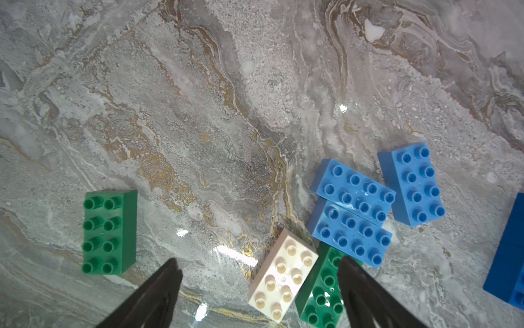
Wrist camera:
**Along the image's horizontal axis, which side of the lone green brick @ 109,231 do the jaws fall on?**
right

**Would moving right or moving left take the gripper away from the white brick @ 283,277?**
left

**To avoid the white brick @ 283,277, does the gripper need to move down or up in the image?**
up

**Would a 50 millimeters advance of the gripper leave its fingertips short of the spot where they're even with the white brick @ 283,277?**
no

